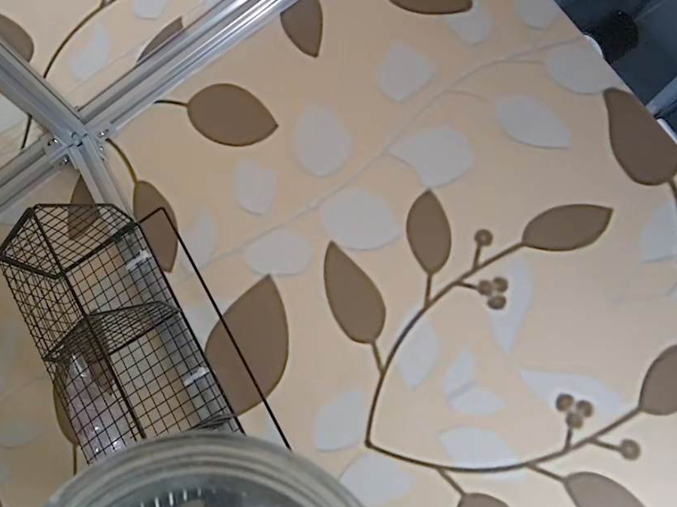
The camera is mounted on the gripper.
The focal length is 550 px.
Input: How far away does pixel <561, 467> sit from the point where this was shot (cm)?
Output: 57.4 centimetres
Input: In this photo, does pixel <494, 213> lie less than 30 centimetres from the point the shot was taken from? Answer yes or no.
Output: No
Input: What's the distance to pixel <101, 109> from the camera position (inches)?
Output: 25.2 inches
